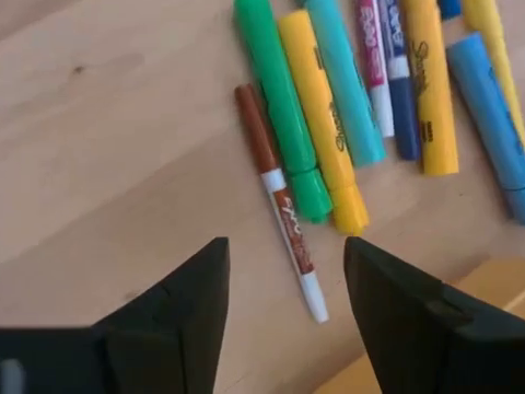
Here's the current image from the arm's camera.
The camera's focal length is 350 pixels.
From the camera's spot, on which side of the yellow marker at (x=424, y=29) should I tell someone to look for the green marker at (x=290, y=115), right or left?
left
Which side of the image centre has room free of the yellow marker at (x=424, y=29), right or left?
left
